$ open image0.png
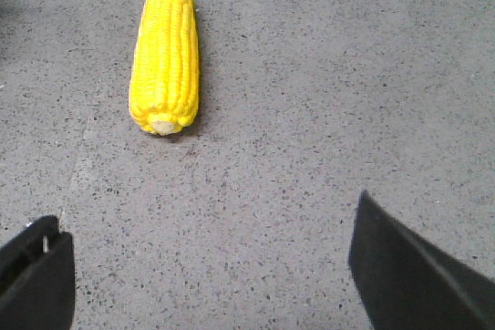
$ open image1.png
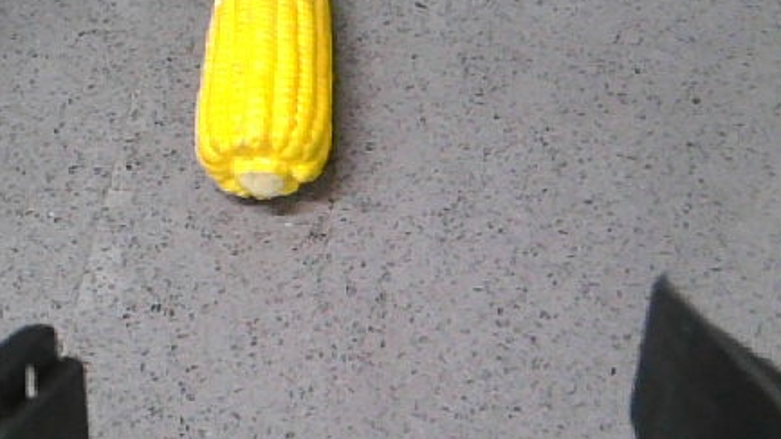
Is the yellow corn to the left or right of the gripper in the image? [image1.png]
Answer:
left
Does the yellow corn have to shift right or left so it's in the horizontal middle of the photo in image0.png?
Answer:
right
